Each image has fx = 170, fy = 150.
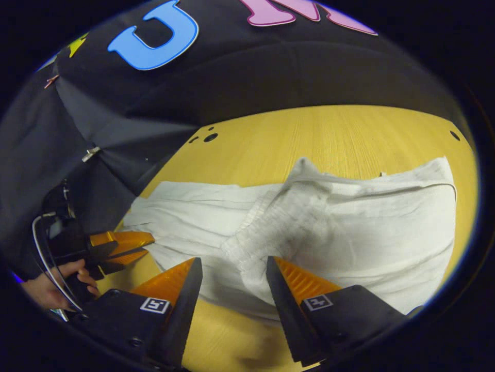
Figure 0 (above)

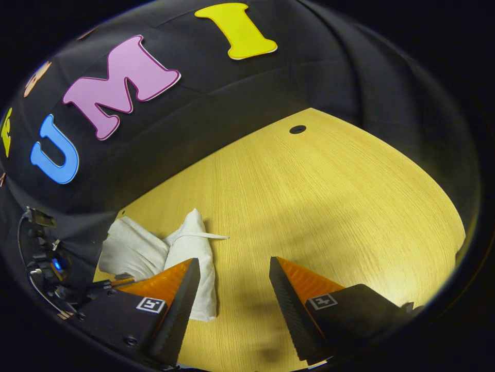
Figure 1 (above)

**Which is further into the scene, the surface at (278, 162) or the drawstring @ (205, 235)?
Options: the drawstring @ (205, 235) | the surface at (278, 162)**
the surface at (278, 162)

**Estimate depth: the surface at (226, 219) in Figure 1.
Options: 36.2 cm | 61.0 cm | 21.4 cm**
36.2 cm

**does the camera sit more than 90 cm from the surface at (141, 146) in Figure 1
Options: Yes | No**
No

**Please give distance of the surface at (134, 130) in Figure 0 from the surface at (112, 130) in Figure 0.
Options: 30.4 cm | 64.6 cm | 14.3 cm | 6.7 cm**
14.3 cm

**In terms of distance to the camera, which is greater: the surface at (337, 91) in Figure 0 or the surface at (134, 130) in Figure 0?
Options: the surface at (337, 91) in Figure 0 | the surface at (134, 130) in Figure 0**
the surface at (134, 130) in Figure 0

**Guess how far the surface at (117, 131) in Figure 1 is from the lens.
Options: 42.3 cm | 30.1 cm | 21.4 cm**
42.3 cm

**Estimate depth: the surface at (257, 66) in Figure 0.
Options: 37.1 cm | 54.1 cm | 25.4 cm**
37.1 cm

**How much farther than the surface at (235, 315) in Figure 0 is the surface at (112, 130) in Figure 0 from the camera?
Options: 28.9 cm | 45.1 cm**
45.1 cm

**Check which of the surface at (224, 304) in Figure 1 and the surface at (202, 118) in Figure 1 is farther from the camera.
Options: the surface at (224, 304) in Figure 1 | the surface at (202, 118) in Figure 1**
the surface at (202, 118) in Figure 1

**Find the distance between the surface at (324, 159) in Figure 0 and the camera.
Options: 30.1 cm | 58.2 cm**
30.1 cm

